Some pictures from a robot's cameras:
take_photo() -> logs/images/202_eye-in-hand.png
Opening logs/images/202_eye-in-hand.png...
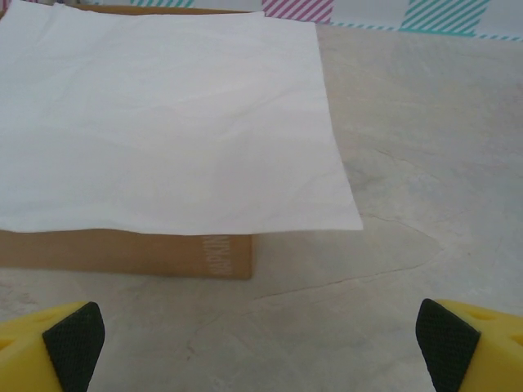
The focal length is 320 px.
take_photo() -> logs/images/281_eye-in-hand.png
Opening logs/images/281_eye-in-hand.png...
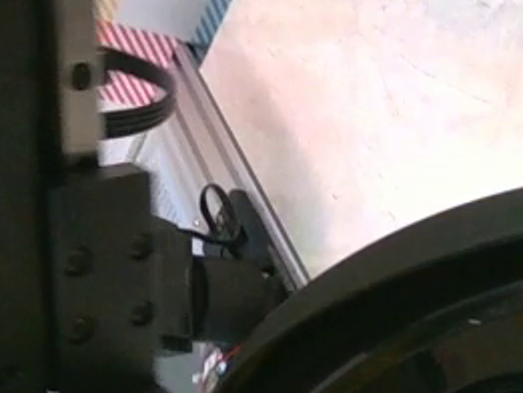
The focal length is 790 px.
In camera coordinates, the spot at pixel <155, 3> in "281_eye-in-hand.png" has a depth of 74.7 cm.
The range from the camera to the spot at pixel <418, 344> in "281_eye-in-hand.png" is 7.1 cm.
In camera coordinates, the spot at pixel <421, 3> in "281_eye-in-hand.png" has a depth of 49.3 cm.
